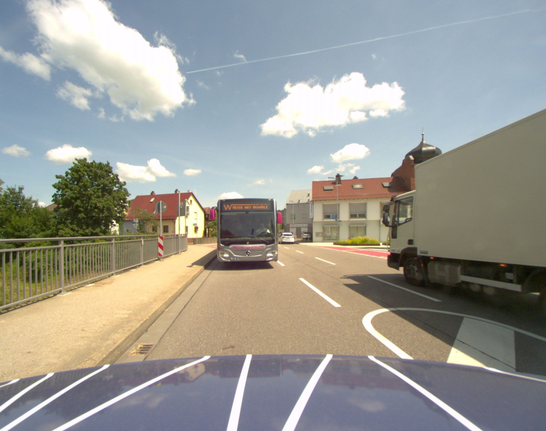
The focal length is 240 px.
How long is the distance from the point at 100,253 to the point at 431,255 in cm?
873

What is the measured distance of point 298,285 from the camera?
722 centimetres

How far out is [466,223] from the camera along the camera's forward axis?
4.81 m

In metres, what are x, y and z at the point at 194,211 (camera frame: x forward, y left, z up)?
(43.01, 14.88, 0.76)

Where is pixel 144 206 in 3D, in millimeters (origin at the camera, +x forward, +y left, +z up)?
(41946, 24138, 1719)

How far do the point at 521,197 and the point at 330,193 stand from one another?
103ft

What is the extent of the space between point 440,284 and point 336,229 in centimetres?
2950

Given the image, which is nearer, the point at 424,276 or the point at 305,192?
the point at 424,276

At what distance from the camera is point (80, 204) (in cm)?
2519

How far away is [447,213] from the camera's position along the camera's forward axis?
17.1ft

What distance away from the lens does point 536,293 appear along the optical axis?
148 inches

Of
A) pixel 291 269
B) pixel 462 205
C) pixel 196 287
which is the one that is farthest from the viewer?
pixel 291 269

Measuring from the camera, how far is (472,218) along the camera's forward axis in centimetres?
469

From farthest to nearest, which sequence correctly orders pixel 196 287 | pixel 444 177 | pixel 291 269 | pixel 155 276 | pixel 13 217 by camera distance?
pixel 13 217, pixel 291 269, pixel 155 276, pixel 196 287, pixel 444 177

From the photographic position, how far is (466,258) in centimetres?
475

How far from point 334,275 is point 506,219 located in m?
5.21

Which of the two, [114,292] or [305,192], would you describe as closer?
[114,292]

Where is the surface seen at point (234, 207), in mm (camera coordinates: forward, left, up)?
(9757, 1667, 307)

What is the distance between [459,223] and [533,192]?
1269 mm

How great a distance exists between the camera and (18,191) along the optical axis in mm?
31238

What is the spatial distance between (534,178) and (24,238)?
4227cm

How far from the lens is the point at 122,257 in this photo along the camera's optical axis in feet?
25.2
